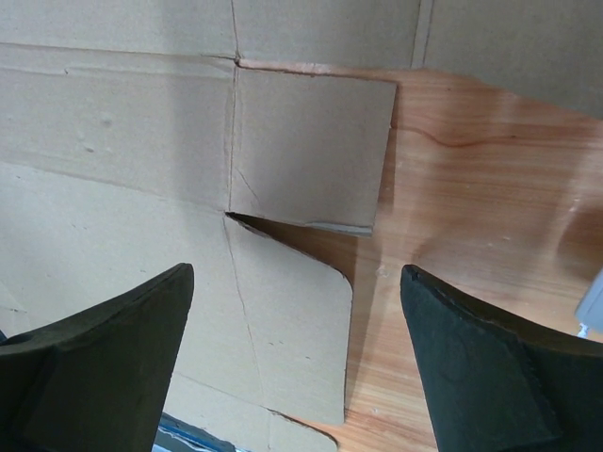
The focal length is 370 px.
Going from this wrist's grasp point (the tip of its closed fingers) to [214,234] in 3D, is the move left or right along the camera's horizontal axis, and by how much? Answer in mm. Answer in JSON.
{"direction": "left", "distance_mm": 37}

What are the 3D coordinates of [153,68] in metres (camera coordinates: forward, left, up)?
(0.148, 0.059, 0.063)

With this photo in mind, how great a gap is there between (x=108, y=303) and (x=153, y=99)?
3.70 inches

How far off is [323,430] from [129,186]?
0.682ft

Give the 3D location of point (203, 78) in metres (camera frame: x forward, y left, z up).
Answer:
(0.142, 0.037, 0.056)

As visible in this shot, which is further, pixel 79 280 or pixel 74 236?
pixel 79 280

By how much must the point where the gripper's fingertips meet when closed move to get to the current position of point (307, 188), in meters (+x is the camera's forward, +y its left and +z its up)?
(0.003, -0.010, 0.034)

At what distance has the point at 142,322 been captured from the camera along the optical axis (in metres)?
0.103

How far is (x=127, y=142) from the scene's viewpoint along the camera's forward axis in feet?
0.575

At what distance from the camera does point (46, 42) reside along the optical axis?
16.2cm

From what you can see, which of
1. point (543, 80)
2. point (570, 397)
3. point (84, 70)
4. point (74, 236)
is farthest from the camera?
point (74, 236)

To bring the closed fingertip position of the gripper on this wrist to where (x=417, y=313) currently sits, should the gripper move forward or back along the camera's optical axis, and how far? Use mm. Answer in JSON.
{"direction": "back", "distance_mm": 21}

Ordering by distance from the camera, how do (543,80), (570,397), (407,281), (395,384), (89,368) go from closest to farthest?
(570,397), (89,368), (543,80), (407,281), (395,384)

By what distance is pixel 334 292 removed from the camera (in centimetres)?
17.7

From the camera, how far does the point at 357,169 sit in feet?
0.455

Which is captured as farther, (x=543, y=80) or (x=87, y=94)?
(x=87, y=94)

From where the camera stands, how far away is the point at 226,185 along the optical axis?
0.166 m

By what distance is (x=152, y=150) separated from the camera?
17.2cm

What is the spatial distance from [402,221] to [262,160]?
6.2 centimetres

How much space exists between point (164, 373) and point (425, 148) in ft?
0.379

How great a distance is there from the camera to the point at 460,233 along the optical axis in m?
0.137

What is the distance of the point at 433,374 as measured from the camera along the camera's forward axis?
11.3cm

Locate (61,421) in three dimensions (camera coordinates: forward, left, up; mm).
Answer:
(69, 45, -38)

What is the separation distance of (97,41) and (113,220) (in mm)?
98

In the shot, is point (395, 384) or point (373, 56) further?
point (395, 384)

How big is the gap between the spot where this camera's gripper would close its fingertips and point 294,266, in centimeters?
2.9

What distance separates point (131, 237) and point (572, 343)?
0.209 m
